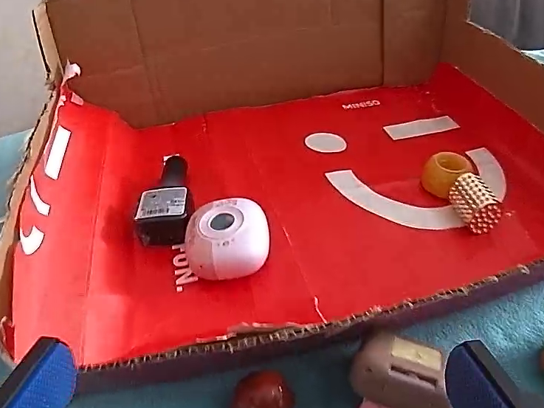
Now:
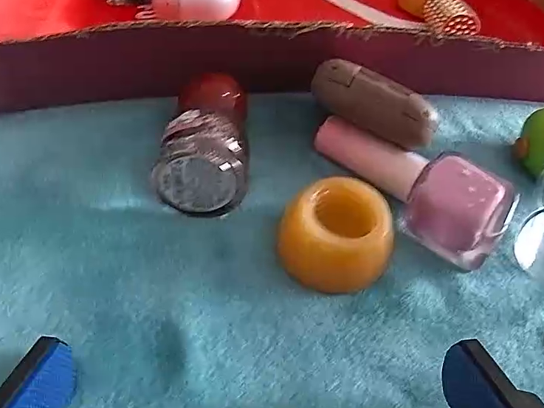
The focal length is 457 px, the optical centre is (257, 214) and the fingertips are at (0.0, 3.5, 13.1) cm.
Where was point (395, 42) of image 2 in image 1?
[424, 308]
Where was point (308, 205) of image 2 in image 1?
out of view
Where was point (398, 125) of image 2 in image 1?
[427, 407]
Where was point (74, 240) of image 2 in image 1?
out of view
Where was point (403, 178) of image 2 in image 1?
out of view
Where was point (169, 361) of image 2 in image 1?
out of view
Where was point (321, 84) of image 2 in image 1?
[357, 382]
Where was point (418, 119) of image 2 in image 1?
[445, 406]
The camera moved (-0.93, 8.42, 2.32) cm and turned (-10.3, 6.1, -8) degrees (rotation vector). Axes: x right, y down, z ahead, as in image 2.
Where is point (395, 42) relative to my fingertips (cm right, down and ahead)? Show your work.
Same point in image 1: (424, 308)
Lens distortion: too large to triangulate
Estimated depth ≈ 17.2 cm
Right of the camera ≈ 5.7 cm
Down from the camera ≈ -7.1 cm
From the fingertips = (right, down, depth) − fingertips = (5.7, -7.1, 17.2) − (0.0, 3.5, 13.1) = (5.7, -10.6, 4.1) cm
Between the fingers? no
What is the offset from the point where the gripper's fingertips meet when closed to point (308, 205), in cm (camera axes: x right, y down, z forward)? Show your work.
Same point in image 1: out of view, so can't triangulate
Estimated depth ≈ 13.5 cm
Right of the camera = (x − centre x) × depth / focal length = (308 − 257) × 13.5 / 457 = 1.5 cm
Down from the camera = (y − centre y) × depth / focal length = (205 − 214) × 13.5 / 457 = -0.3 cm
From the fingertips = (right, down, depth) − fingertips = (1.5, -0.3, 13.5) − (0.0, 3.5, 13.1) = (1.5, -3.8, 0.4) cm
Between the fingers? no
